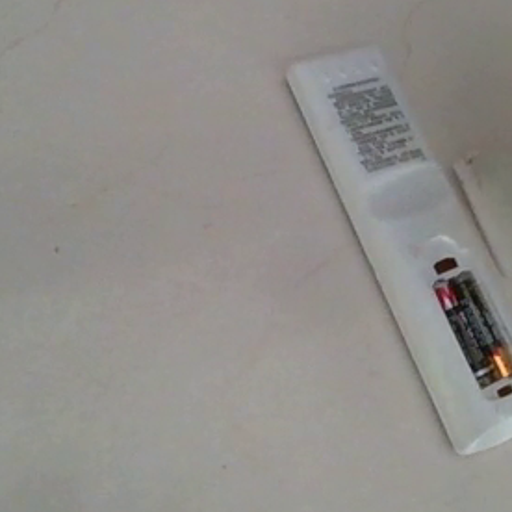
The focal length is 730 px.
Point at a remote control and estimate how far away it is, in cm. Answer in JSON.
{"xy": [383, 167], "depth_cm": 31.2}
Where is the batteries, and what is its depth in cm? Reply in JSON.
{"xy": [475, 325], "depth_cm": 30.0}
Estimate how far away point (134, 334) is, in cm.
27.0
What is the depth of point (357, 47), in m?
0.354
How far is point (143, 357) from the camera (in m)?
0.268
